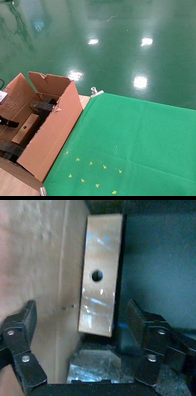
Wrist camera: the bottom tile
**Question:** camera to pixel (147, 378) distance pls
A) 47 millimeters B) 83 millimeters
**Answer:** B

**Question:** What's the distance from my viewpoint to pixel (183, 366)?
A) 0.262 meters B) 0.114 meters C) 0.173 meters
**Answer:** B

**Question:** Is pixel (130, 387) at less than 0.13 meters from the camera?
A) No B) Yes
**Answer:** B

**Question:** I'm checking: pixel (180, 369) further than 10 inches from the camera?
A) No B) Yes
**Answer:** A

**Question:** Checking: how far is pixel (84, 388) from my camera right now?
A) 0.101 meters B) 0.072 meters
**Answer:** B

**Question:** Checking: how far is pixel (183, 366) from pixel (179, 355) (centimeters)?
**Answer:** 0.7 centimeters

